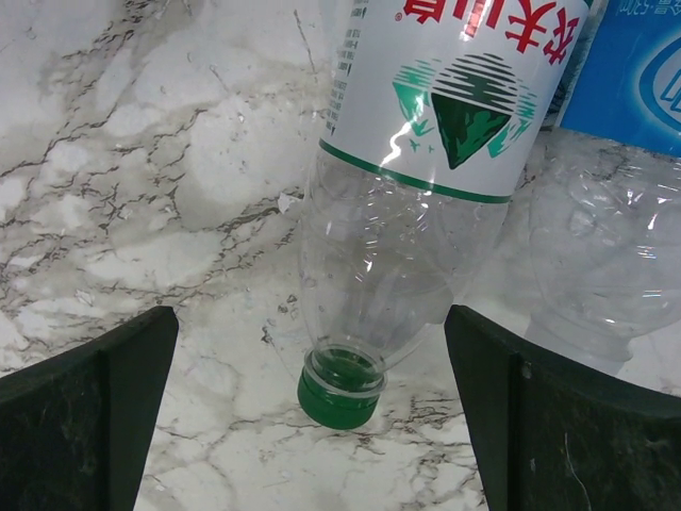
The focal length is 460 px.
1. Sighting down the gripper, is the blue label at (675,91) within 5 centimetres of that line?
no
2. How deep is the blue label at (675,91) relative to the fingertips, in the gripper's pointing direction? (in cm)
approx. 1.8 centimetres
